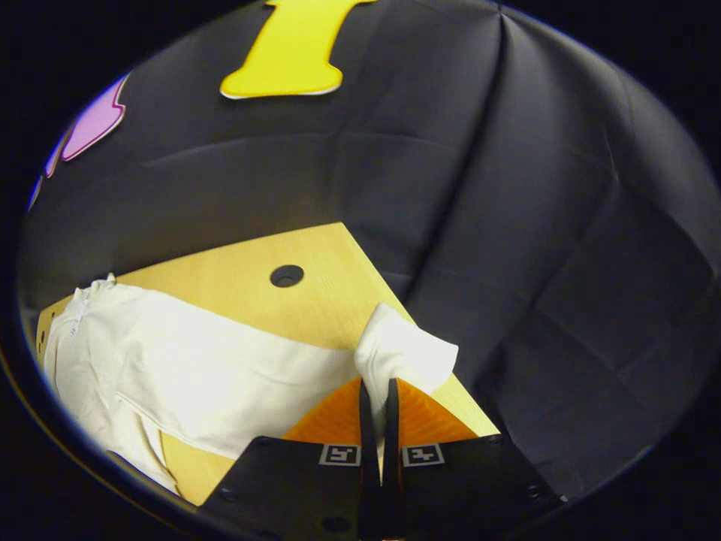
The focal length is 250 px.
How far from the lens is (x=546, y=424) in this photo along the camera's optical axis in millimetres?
374

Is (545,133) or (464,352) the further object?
(464,352)

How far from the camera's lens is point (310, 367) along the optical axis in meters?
0.23

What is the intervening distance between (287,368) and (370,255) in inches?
14.87

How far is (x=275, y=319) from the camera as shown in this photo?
0.958ft

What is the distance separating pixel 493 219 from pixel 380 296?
0.29 meters

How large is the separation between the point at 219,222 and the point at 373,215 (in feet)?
0.99

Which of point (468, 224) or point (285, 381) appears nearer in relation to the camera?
point (285, 381)

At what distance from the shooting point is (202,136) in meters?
0.23

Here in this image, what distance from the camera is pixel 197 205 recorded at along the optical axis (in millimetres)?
318

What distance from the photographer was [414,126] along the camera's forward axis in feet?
1.15

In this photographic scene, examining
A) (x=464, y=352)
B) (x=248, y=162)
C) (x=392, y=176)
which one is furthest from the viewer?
(x=464, y=352)

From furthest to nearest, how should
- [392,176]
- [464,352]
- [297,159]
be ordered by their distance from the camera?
[464,352]
[392,176]
[297,159]

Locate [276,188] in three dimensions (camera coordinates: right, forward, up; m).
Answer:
(-0.143, 0.366, 0.155)

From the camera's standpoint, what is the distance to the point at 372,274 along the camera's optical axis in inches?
14.69

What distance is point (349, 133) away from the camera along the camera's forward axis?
1.088 ft

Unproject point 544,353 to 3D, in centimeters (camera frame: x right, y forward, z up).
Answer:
(43.7, 41.6, -22.2)

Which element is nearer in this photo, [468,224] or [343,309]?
[343,309]

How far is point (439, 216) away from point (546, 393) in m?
0.58

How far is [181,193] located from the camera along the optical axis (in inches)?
11.17

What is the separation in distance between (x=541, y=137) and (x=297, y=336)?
1.783 feet

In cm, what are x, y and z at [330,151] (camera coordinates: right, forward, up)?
(-5.2, 34.8, 22.1)

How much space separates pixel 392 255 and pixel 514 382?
52.2 centimetres
